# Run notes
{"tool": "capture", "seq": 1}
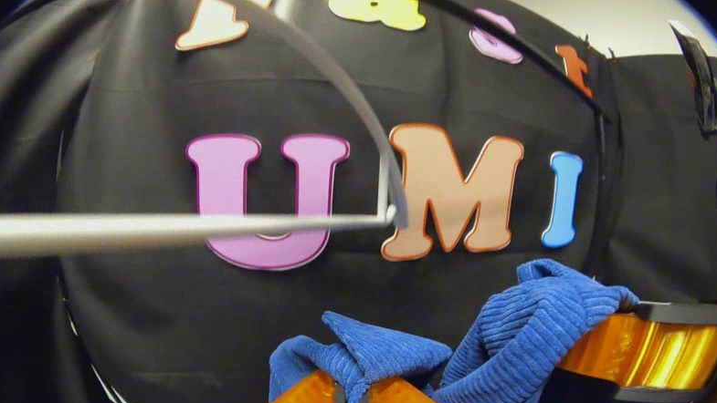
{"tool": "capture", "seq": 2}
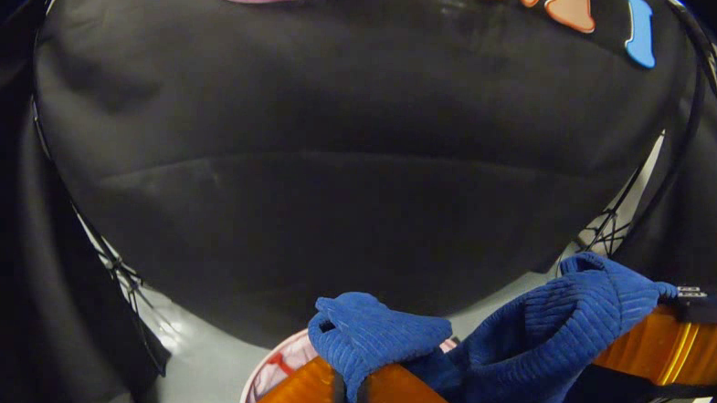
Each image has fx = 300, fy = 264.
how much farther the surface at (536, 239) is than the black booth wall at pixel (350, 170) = 4 inches
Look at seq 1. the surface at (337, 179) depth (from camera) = 22 inches
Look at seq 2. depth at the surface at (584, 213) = 20 inches
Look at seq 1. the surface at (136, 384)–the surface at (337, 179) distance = 29 inches
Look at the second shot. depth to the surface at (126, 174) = 16 inches
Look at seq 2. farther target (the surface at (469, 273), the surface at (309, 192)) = the surface at (469, 273)
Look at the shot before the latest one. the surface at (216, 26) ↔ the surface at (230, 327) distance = 29 inches
